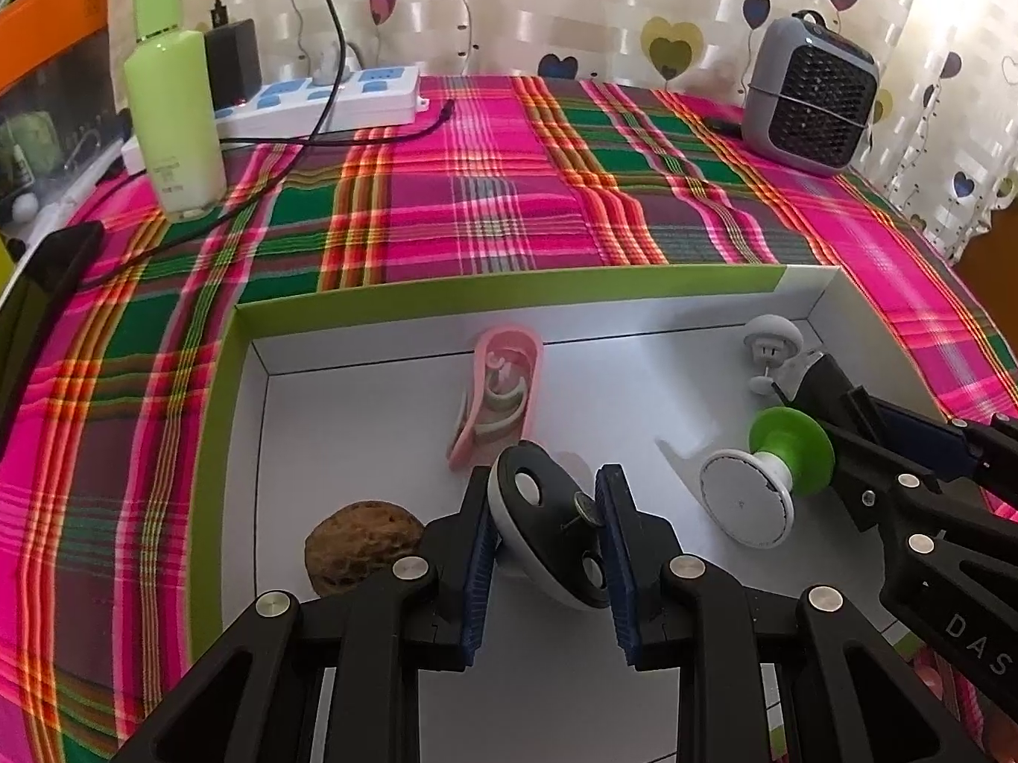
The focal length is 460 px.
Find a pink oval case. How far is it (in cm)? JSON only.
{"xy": [498, 393], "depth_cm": 13.3}
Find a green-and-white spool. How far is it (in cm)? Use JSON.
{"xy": [766, 478], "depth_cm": 10.8}
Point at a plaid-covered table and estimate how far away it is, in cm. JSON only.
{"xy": [472, 206], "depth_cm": 21.8}
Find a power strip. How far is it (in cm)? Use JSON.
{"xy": [374, 109], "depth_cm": 26.4}
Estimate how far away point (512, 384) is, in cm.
13.6
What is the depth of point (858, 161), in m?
0.473
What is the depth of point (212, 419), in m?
0.096
